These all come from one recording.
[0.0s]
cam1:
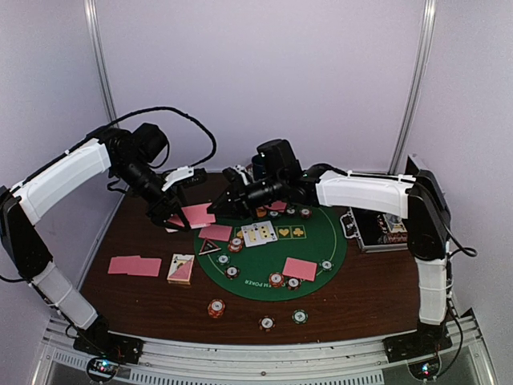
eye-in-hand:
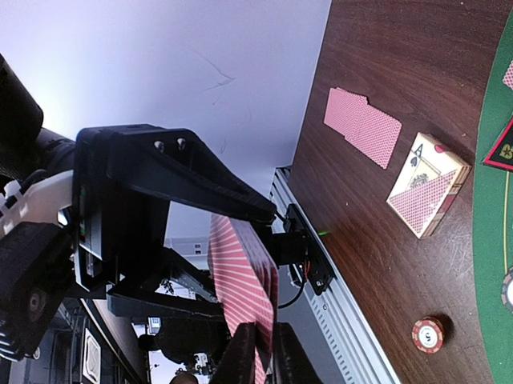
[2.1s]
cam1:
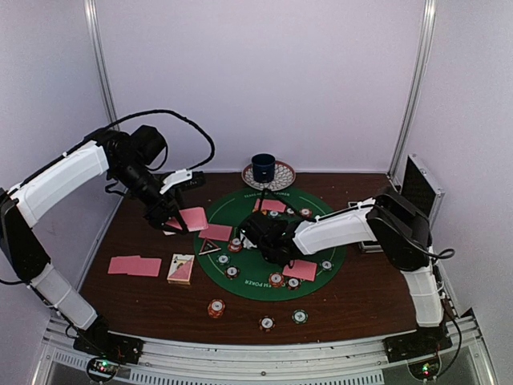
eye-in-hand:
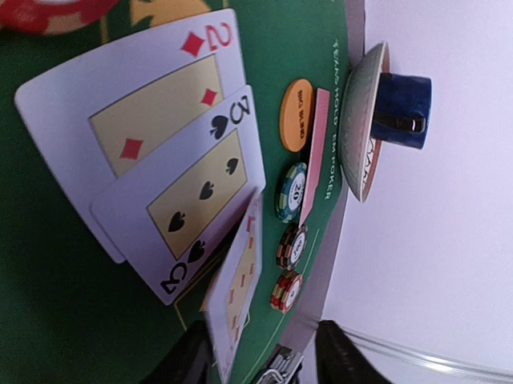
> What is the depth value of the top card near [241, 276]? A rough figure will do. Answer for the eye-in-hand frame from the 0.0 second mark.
The depth is 104 millimeters.
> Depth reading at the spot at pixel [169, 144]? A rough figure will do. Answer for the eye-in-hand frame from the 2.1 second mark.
89 millimeters from the camera.
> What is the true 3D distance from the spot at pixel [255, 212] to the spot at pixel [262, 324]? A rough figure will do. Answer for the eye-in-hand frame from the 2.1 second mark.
133 millimeters
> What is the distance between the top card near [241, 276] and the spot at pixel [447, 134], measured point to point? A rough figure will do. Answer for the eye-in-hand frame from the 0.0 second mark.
My estimate is 250 millimeters.
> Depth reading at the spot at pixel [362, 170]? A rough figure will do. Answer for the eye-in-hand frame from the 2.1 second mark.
That's 243 millimeters.
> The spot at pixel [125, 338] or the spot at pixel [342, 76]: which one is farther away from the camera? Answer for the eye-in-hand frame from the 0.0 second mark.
The spot at pixel [125, 338] lies farther out.
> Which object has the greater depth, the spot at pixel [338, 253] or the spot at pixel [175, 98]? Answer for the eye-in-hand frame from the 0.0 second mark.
I'd go with the spot at pixel [175, 98].
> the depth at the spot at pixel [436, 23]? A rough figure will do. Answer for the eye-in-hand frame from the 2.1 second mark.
About 281 millimeters.
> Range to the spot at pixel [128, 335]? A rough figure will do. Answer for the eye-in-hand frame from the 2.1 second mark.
The depth is 89 millimeters.
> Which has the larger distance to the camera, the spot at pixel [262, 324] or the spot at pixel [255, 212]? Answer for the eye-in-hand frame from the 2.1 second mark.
I'd go with the spot at pixel [262, 324].
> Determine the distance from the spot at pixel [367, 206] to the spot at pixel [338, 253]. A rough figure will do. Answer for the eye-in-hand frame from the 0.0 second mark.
The distance is about 107 millimeters.
